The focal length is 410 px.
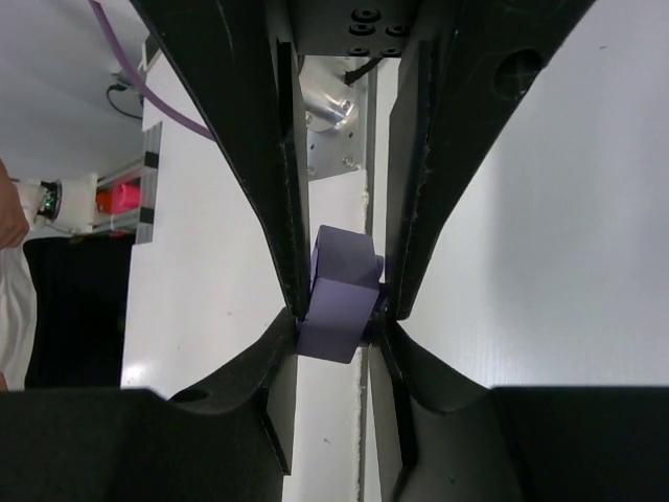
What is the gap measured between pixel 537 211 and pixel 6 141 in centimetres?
187.4

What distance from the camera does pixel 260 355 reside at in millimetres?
98

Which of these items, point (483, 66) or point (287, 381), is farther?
point (287, 381)

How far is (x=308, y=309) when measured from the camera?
123mm

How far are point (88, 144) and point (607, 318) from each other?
183.4 cm

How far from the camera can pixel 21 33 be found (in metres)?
1.040

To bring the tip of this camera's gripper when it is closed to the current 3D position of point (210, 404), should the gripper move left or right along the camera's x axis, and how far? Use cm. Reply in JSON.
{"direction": "left", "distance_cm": 1.9}

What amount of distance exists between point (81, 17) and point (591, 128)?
46.80 inches

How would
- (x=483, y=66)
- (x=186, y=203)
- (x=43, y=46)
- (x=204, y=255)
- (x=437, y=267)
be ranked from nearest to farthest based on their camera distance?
(x=483, y=66) → (x=437, y=267) → (x=204, y=255) → (x=186, y=203) → (x=43, y=46)

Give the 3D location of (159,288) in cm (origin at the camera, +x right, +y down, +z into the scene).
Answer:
(-33.0, 5.8, 73.9)

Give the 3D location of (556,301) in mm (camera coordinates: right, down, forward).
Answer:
(158, 34, 301)

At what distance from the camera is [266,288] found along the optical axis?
1.723ft

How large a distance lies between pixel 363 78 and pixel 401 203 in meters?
0.397

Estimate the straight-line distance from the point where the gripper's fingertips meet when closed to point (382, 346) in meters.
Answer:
0.046

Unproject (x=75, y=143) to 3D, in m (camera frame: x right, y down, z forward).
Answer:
(-1.034, -0.436, 1.578)

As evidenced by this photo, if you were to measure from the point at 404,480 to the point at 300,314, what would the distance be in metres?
0.062

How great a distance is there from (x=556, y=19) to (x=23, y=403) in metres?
0.080

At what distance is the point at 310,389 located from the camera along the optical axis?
1.495 ft

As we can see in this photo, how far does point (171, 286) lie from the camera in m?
0.707

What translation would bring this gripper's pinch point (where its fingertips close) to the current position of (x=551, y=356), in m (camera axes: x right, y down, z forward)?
(0.156, 0.052, 0.151)

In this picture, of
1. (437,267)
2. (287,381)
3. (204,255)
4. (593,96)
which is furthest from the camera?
(204,255)

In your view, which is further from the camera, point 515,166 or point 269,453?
point 515,166

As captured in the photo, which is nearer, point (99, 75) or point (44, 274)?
point (44, 274)

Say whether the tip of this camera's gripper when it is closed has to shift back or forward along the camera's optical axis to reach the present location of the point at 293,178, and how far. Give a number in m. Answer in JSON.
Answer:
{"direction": "back", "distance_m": 0.060}

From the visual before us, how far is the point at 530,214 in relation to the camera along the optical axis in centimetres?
31.9

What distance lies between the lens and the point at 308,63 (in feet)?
1.370

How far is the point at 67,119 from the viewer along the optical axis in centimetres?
142.9
